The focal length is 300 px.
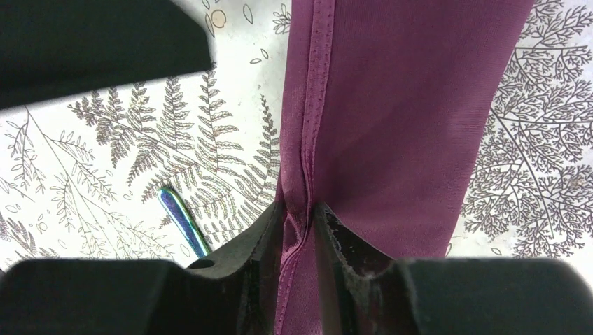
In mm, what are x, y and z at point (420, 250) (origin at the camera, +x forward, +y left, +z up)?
(146, -61, -41)

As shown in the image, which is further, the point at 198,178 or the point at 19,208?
the point at 19,208

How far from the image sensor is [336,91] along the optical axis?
131mm

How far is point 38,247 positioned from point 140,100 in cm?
14.0

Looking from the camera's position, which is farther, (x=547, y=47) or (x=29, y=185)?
(x=29, y=185)

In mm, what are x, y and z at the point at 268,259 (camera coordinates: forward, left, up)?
(97, 9, -30)

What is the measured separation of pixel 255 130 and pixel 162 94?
5.2 centimetres

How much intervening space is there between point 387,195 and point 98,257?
188 millimetres

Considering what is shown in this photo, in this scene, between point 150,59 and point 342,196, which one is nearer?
point 150,59

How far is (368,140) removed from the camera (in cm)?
13.6

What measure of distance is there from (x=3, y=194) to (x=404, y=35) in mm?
256

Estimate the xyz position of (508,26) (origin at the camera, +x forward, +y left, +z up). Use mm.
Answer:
(115, -82, 54)

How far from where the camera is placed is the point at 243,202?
16.4 cm

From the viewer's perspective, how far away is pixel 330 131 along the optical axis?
13.6 centimetres

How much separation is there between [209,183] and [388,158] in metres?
0.093

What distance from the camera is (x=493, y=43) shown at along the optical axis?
117 mm

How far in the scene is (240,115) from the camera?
5.86 inches

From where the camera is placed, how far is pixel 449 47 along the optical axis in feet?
0.391

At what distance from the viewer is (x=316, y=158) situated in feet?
0.457

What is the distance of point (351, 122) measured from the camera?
0.442 ft

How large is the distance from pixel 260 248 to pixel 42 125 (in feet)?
0.550

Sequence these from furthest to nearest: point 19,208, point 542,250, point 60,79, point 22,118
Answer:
point 19,208 → point 22,118 → point 542,250 → point 60,79

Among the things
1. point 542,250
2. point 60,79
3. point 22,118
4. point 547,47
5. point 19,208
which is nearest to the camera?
point 60,79
